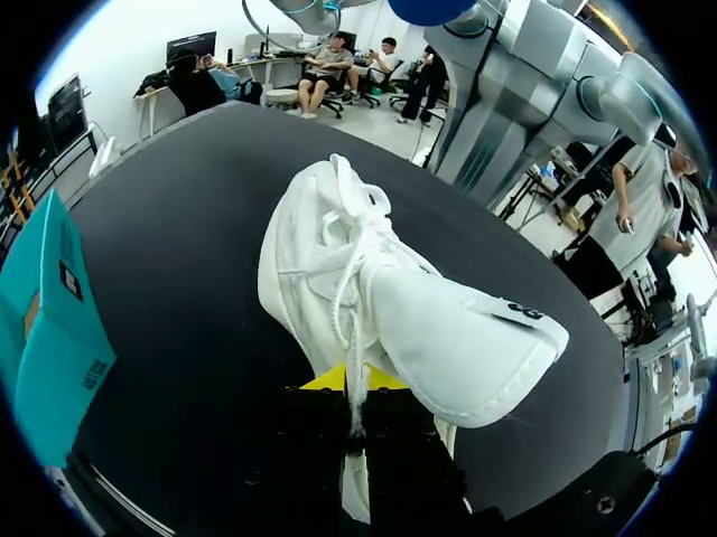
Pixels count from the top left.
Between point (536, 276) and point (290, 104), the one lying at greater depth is point (290, 104).
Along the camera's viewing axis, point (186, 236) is 28.3cm out.
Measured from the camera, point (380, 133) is 238.5cm away.
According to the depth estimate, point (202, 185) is 34.7cm from the camera.
